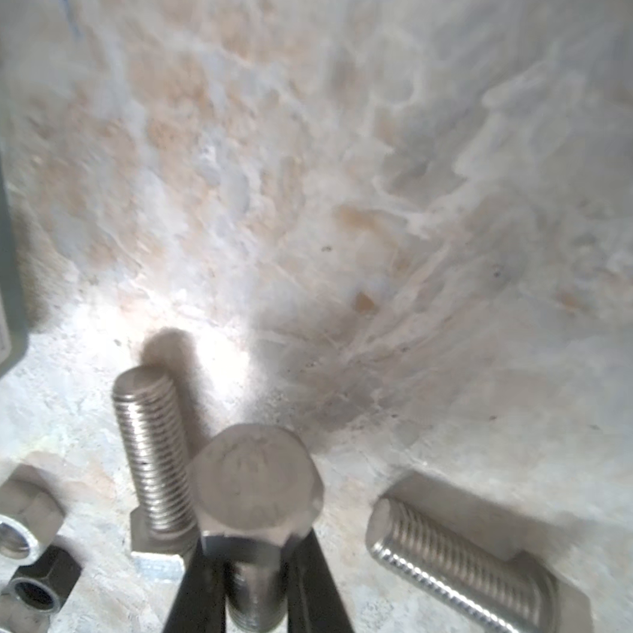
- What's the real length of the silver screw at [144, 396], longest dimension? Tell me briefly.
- In real life, the silver screw at [144, 396] is about 4.2 cm long.
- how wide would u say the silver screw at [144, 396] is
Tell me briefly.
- For the silver screw at [144, 396], the width is 1.4 cm.
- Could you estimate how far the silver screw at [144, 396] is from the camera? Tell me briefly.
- Measured from the camera, the silver screw at [144, 396] is 9.4 cm away.
